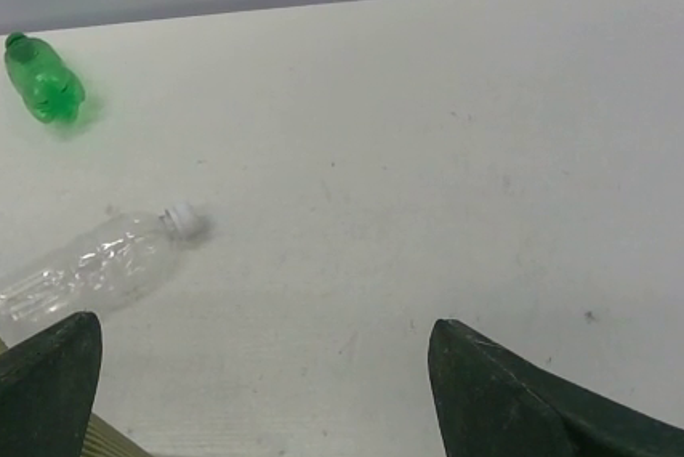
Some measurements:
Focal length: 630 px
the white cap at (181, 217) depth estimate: 0.57 m
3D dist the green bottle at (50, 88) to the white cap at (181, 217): 0.20 m
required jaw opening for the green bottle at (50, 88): 0.05 m
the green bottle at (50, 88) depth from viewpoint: 0.63 m
